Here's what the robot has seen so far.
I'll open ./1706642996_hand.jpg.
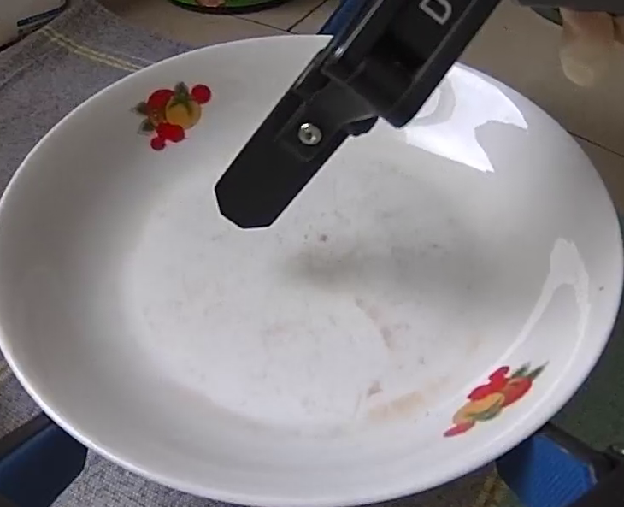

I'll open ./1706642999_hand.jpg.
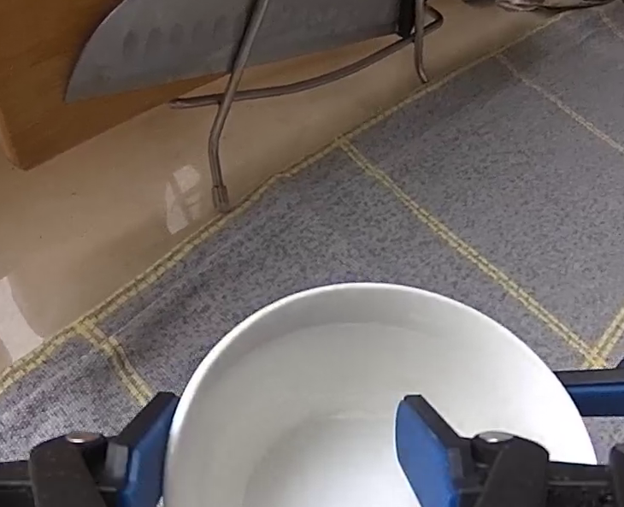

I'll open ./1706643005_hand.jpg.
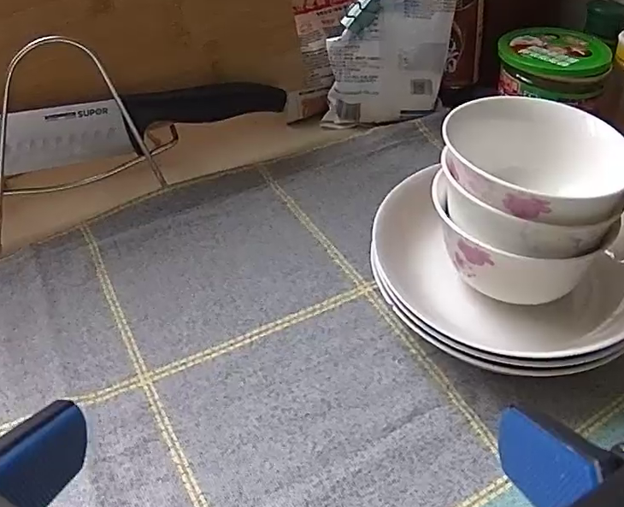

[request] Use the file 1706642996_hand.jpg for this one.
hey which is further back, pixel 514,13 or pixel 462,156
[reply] Pixel 514,13
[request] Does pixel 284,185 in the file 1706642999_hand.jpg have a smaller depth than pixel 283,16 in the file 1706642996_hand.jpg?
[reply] Yes
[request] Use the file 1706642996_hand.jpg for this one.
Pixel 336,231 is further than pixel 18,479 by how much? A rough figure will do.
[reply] About 10 cm
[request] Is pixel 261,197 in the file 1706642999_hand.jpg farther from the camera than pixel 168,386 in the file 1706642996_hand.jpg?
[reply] Yes
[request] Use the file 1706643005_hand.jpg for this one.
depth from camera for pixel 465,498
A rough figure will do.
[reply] About 29 cm
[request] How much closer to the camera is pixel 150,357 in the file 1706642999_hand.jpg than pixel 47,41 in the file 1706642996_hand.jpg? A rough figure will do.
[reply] 9 cm
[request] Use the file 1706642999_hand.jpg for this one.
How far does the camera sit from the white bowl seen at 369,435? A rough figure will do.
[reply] About 17 cm
